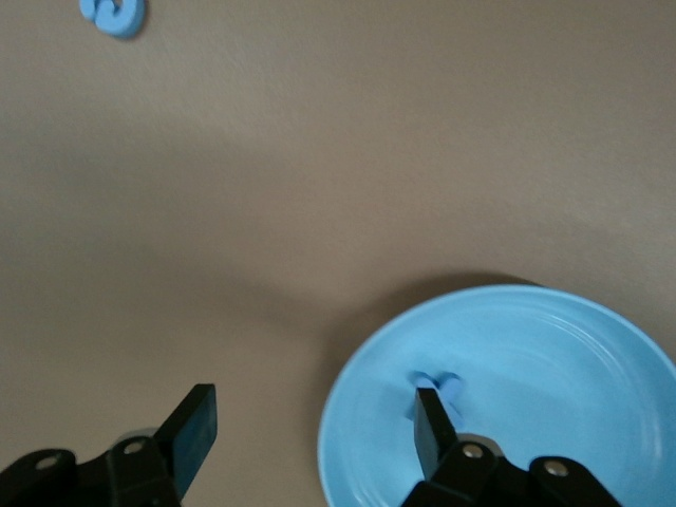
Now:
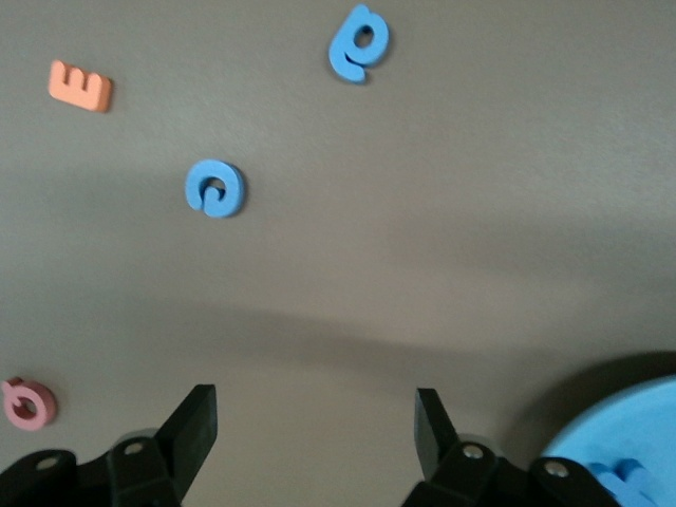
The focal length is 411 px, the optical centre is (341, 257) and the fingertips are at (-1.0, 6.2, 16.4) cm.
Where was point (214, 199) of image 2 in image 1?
[108, 11]
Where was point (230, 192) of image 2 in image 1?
[126, 8]
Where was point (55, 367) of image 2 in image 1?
out of view
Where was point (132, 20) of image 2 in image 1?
out of view
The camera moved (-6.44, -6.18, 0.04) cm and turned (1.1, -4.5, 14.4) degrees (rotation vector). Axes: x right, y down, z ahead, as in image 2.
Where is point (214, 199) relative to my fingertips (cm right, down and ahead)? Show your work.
In image 1: (108, 11)
Lens distortion: small
Without the rotation = (108, 11) rotated by (-1.1, 4.5, -14.4) degrees = (102, 90)
Parallax in x = 102 - 214 = -112 px
Pixels from centre = 102 - 341 = -239 px
Depth = (focal length * move right - pixels from centre * move ahead) / parallax = (411 * (-6.44) - (-239) * 0.04) / (-112) = (-2646.84 - (-9.56)) / (-112) = -2637.28 / (-112) = 23.5 cm
Right of the camera = (x - centre x) * depth / focal length = (214 - 341) * 23.5 / 411 = -7.3 cm
Down from the camera = (y - centre y) * depth / focal length = (199 - 257) * 23.5 / 411 = -3.3 cm
From the fingertips = (right, down, depth) - fingertips = (-7.3, -3.3, 23.5) - (-1.0, 6.2, 16.4) = (-6.3, -9.5, 7.1) cm
Between the fingers? no
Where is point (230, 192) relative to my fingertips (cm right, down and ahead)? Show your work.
In image 1: (126, 8)
Lens distortion: small
Without the rotation = (126, 8) rotated by (-1.1, 4.5, -14.4) degrees = (117, 83)
Parallax in x = 117 - 230 = -113 px
Pixels from centre = 117 - 341 = -224 px
Depth = (focal length * move right - pixels from centre * move ahead) / parallax = (411 * (-6.44) - (-224) * 0.04) / (-113) = (-2646.84 - (-8.96)) / (-113) = -2637.88 / (-113) = 23.3 cm
Right of the camera = (x - centre x) * depth / focal length = (230 - 341) * 23.3 / 411 = -6.3 cm
Down from the camera = (y - centre y) * depth / focal length = (192 - 257) * 23.3 / 411 = -3.7 cm
From the fingertips = (right, down, depth) - fingertips = (-6.3, -3.7, 23.3) - (-1.0, 6.2, 16.4) = (-5.3, -9.9, 6.9) cm
Between the fingers? no
